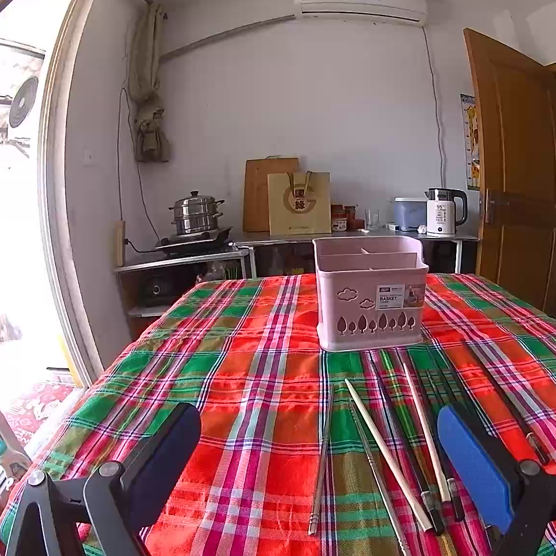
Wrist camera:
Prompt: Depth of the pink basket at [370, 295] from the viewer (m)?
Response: ~0.379 m

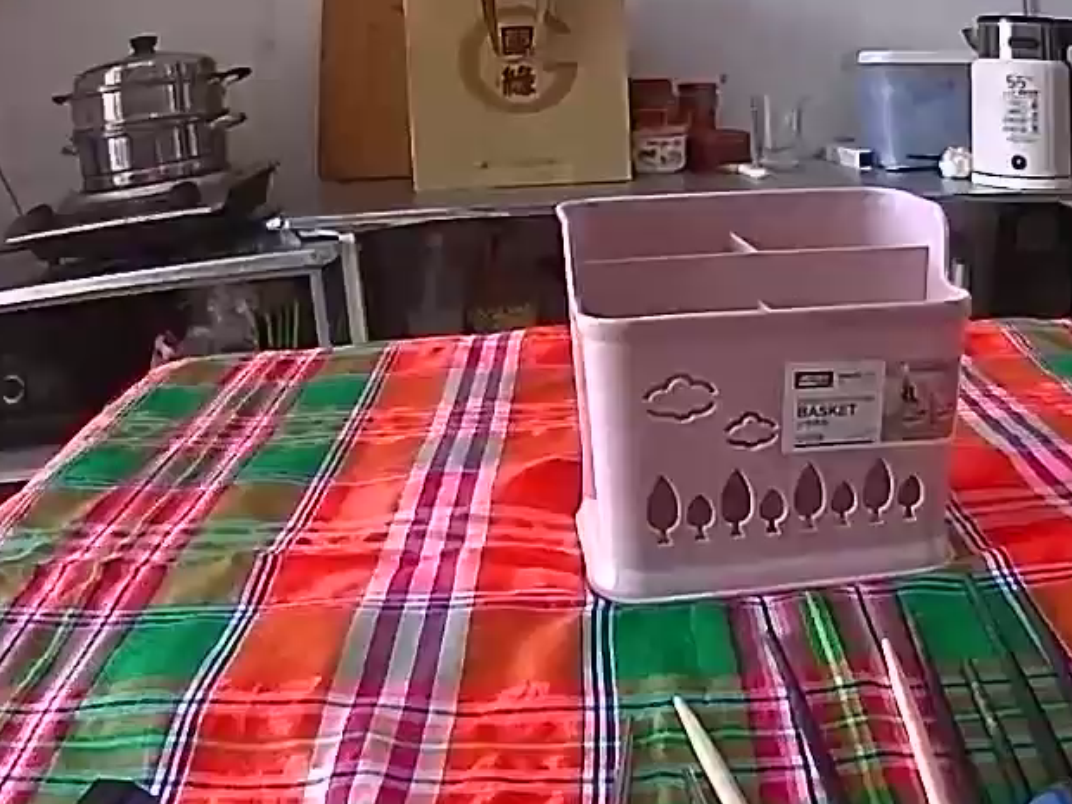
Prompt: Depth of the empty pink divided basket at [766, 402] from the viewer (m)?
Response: ~0.382 m

